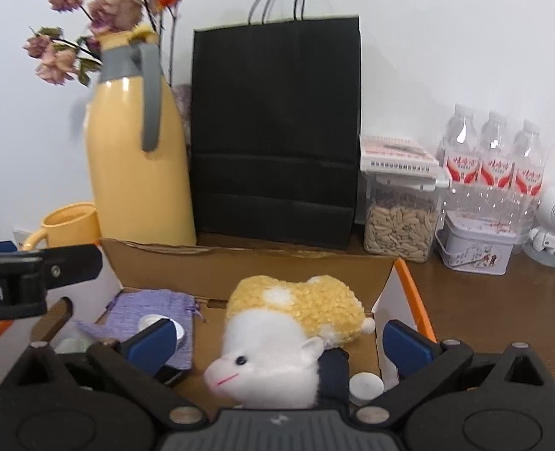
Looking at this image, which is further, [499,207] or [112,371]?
[499,207]

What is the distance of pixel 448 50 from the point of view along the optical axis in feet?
1.304

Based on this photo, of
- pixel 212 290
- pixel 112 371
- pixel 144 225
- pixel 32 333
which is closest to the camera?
pixel 112 371

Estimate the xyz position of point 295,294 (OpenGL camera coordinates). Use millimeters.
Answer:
(12, -47, -213)

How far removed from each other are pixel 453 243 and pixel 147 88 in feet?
1.384

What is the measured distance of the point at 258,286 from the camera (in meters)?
0.219

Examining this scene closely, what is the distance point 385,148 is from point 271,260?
0.727ft

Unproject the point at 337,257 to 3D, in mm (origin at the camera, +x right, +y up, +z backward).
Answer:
(56, -30, -290)

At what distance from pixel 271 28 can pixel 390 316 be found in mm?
387

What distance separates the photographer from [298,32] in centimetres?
36.6

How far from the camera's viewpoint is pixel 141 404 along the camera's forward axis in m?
0.056

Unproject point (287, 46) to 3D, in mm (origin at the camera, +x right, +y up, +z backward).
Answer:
(12, 242, -379)

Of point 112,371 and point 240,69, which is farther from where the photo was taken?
point 240,69

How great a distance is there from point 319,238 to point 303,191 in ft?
0.234

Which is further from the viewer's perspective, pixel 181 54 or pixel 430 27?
pixel 181 54

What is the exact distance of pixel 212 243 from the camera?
47.6cm

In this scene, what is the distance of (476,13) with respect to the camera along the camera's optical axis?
1.159ft

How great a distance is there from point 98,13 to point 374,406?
1.622 ft

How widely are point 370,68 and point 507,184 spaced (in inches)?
11.27

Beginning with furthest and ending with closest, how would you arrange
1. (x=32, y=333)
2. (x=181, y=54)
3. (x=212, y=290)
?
1. (x=181, y=54)
2. (x=212, y=290)
3. (x=32, y=333)

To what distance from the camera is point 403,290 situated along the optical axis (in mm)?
245

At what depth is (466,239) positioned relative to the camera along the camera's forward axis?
1.227 feet

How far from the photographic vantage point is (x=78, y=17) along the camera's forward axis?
540 mm
